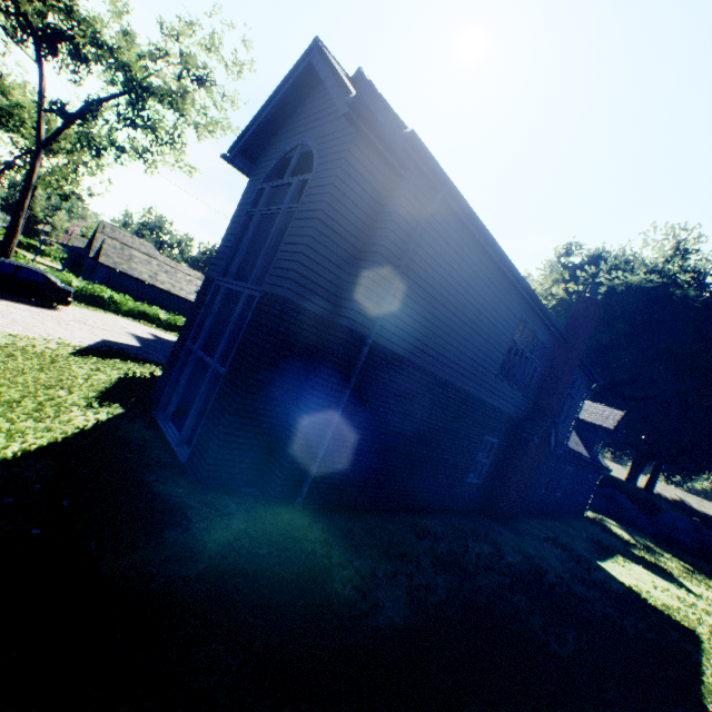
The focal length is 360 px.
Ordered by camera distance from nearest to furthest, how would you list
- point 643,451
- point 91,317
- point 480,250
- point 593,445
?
point 480,250
point 91,317
point 593,445
point 643,451

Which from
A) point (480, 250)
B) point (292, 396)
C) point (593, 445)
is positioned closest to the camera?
point (292, 396)

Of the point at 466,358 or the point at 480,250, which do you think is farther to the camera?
the point at 466,358

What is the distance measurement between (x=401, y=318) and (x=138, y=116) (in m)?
25.0

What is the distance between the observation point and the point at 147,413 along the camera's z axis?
26.7 ft

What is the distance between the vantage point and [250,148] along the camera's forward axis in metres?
9.17

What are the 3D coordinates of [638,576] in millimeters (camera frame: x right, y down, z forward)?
(10645, 8335, 13438)

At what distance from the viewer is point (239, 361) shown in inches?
257

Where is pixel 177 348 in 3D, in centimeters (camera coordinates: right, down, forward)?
(-447, -18, 891)

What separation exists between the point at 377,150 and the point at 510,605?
8.84 meters

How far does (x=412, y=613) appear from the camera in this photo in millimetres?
5402

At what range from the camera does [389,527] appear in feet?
24.4

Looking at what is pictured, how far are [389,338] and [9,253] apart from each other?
26.1 meters

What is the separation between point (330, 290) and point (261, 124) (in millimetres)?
4935

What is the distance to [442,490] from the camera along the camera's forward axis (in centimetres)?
1049

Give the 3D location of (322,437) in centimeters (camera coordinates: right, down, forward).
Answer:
(-66, 159, 691)

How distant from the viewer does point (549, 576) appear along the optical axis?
9.19 metres

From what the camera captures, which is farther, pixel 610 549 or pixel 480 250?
pixel 610 549

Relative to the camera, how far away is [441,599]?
19.9 feet

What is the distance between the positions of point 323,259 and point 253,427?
333cm

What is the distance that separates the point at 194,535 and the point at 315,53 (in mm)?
9140

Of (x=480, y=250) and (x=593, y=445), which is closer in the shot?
(x=480, y=250)

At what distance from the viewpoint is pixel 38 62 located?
21141 millimetres
